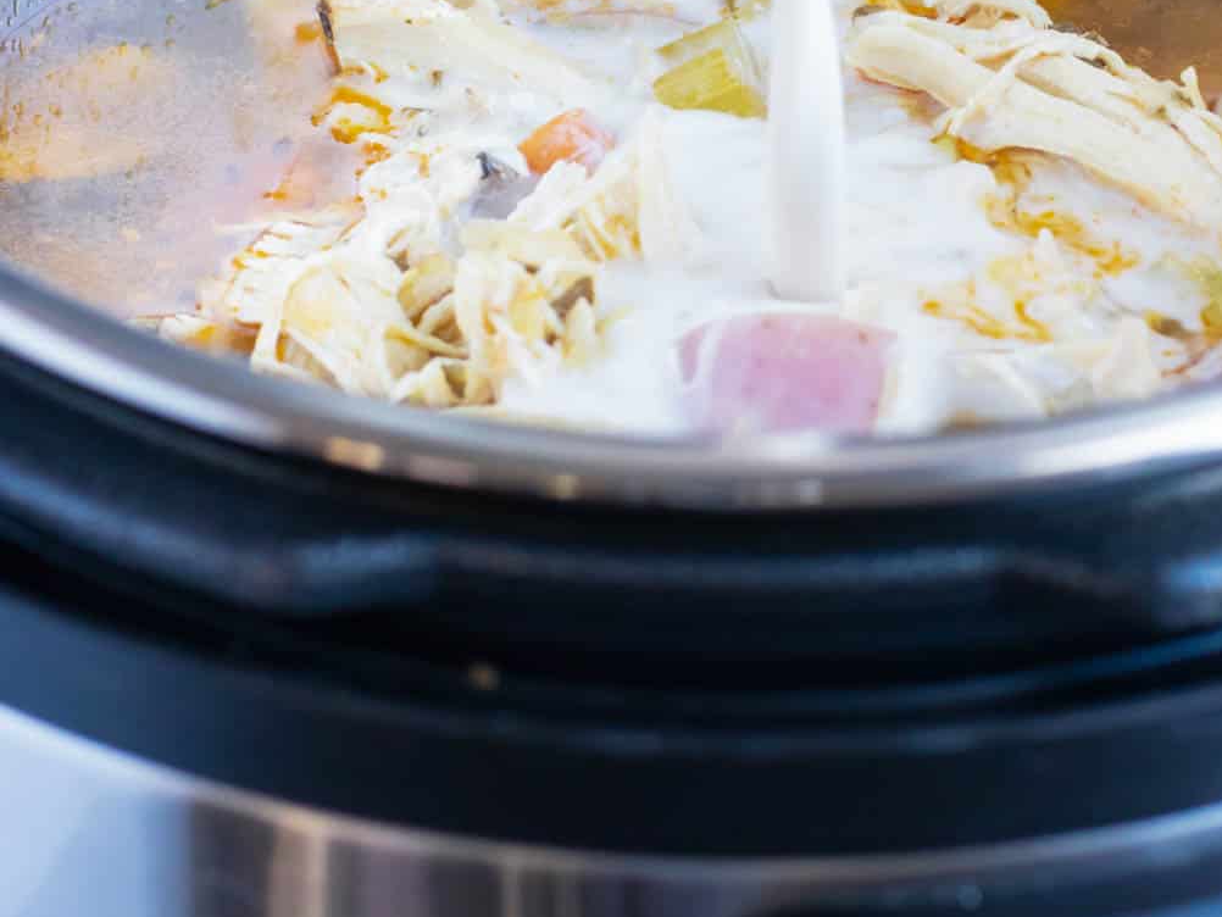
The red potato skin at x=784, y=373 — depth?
56.0 centimeters

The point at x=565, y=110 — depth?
65.3 centimeters

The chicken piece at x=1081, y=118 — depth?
63.6 centimeters

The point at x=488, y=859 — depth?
42.9 centimeters

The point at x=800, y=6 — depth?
60.0 centimeters

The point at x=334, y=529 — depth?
42.9 centimeters

